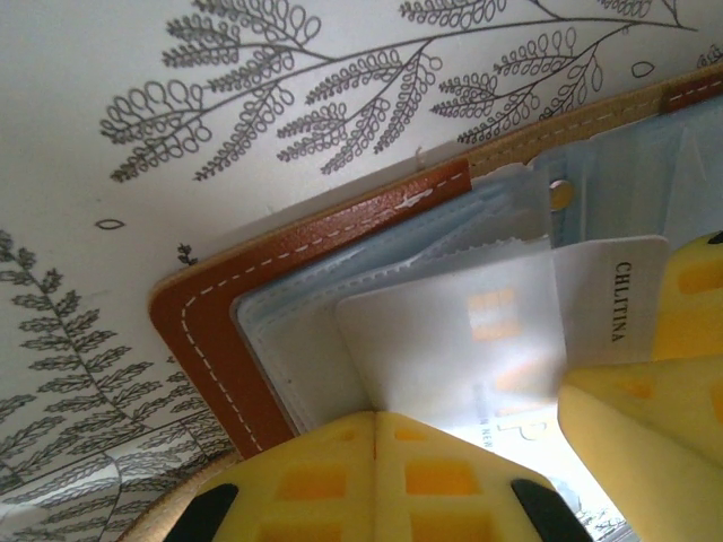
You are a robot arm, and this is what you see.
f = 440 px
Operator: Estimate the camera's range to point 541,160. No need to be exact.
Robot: 8 cm
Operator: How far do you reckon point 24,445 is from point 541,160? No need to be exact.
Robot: 10 cm
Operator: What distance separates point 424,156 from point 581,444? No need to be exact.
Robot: 6 cm
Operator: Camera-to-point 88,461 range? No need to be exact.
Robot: 8 cm
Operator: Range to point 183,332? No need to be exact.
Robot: 7 cm
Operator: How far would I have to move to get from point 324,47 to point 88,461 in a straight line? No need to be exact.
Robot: 8 cm
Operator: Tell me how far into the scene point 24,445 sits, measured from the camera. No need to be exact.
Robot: 7 cm
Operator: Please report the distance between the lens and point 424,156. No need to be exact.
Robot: 8 cm
